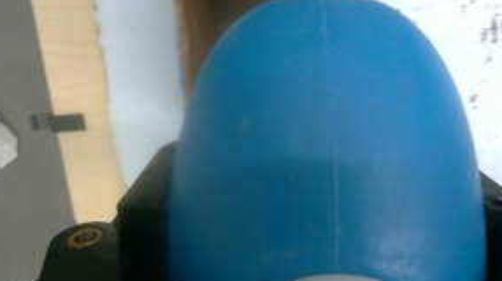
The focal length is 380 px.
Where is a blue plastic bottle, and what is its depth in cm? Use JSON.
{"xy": [327, 183], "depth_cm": 6.4}
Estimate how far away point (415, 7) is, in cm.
40.2
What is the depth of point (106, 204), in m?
0.500
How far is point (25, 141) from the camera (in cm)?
116.7
